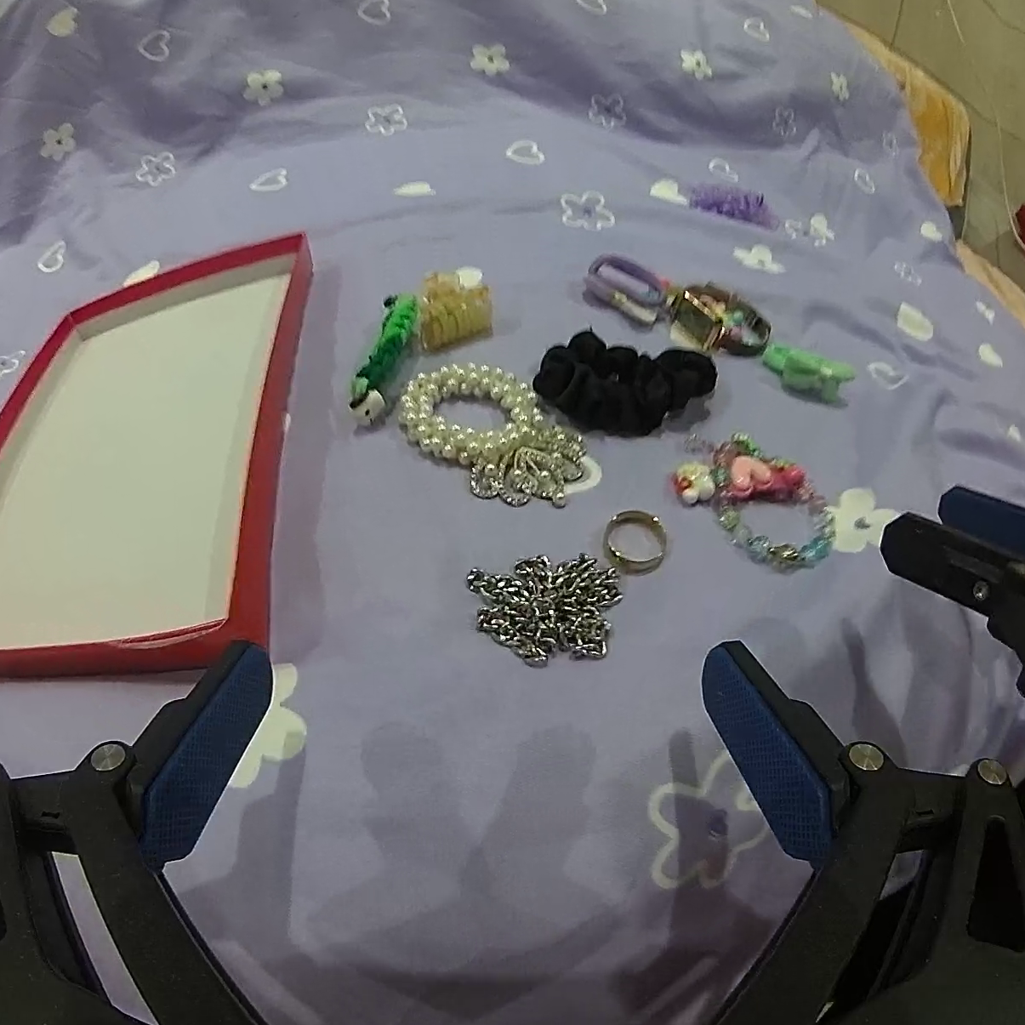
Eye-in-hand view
Prompt: Pushing the empty red tray at (274, 412) rightward: does that bring it nearer the image centre?
Response: yes

Prompt: Suppose one were moved onto the camera's line of sight to the other, both keeping their distances. Which of the black scrunchie at (621, 384) or the purple scrunchie at (731, 202) would be blocked?
Response: the purple scrunchie

